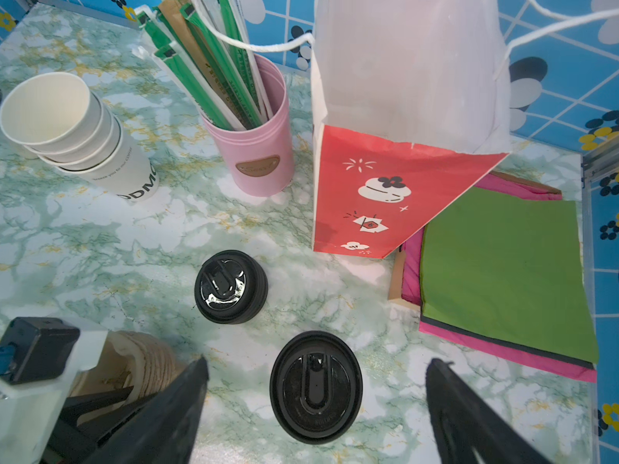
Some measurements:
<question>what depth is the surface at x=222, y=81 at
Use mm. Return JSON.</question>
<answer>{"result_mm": 285}</answer>
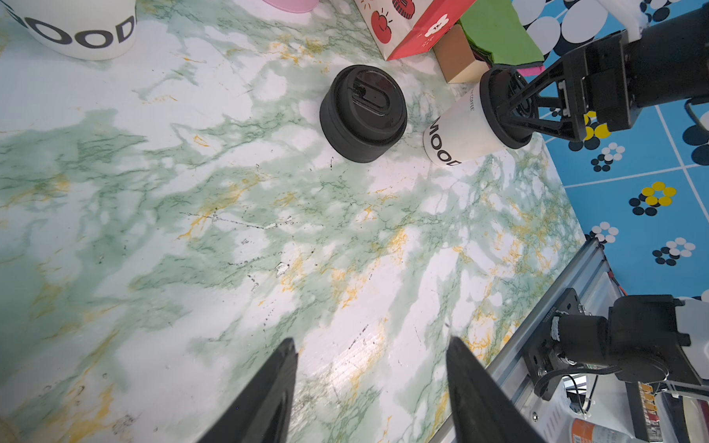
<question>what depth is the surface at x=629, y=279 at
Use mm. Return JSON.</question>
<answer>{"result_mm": 560}</answer>
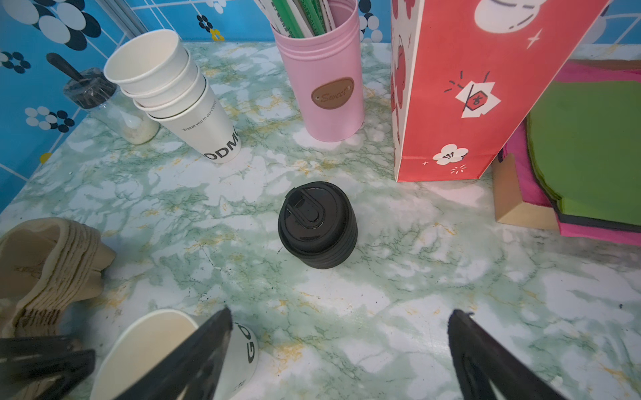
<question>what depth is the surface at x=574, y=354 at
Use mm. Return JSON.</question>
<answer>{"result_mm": 214}</answer>
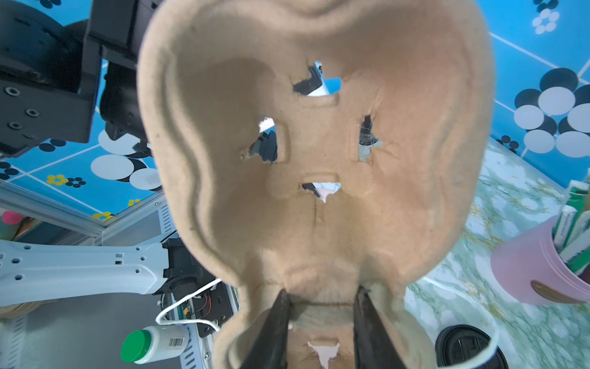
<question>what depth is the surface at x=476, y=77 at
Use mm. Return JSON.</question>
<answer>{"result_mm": 52}</answer>
